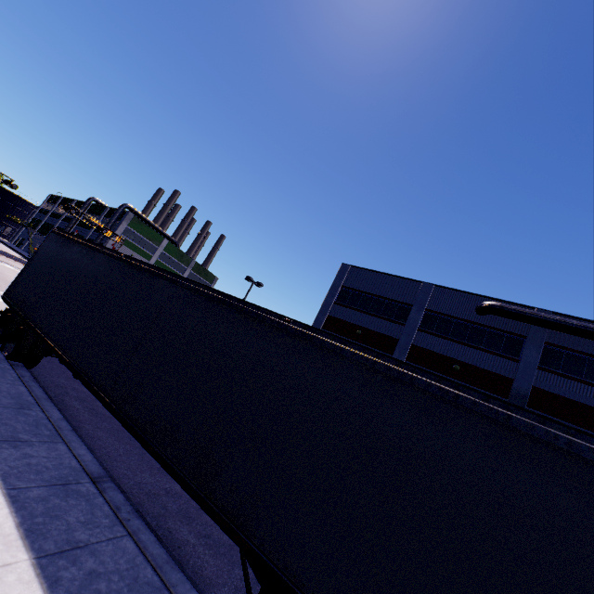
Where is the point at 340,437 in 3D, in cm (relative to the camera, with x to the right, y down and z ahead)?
(53, 173, 366)

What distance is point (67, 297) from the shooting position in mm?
7957

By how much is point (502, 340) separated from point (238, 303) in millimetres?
23282

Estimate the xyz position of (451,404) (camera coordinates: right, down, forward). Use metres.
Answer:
(1.73, 1.20, 3.33)

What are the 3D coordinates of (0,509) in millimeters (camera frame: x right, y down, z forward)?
(-3668, 2623, 3674)

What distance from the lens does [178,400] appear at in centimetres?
494

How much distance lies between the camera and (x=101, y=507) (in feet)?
14.8

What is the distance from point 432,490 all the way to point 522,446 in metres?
0.99

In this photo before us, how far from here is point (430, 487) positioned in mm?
3096

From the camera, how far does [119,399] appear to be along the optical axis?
5.52 metres

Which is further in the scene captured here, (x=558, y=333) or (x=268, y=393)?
(x=558, y=333)

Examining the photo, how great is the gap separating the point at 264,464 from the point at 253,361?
4.69ft

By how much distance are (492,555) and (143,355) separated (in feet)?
19.0

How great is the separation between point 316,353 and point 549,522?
283 cm

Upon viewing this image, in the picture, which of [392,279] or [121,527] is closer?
[121,527]

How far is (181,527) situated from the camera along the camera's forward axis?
5379mm

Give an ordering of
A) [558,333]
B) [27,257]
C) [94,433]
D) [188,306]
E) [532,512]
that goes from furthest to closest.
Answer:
[27,257], [558,333], [94,433], [188,306], [532,512]

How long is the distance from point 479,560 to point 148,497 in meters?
5.66

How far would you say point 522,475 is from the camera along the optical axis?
2.84 metres

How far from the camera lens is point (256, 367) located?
4.59m

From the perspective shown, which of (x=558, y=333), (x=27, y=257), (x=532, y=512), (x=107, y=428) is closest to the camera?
(x=532, y=512)

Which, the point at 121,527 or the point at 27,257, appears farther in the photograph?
the point at 27,257

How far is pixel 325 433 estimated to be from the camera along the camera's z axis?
3.75m
